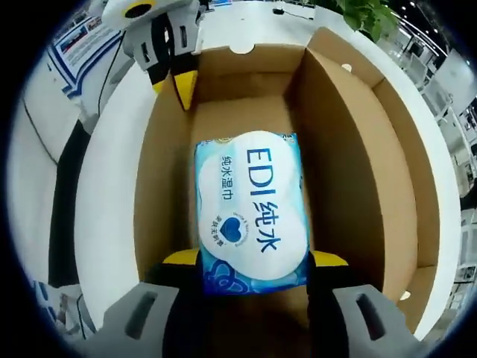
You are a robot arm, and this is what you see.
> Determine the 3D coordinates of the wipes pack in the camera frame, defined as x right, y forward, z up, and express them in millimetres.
[1, 99, -27]
